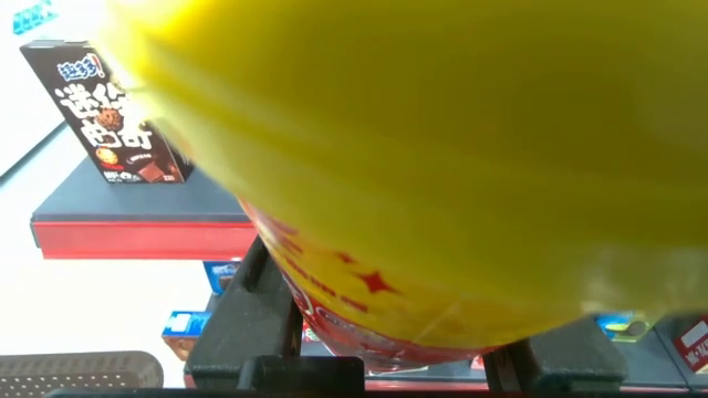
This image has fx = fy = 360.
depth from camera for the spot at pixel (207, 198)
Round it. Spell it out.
Thirty-seven centimetres.

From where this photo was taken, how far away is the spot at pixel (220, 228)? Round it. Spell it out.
Thirty-five centimetres.

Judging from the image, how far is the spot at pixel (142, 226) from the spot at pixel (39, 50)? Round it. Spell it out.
Sixteen centimetres.

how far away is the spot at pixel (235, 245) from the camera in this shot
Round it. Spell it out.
Thirty-six centimetres.

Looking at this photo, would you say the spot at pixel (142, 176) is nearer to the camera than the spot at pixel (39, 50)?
No.

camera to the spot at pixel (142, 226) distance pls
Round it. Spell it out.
Thirty-six centimetres.

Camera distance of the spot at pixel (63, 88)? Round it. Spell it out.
Thirty-one centimetres.

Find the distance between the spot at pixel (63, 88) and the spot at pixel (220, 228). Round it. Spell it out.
Seventeen centimetres.

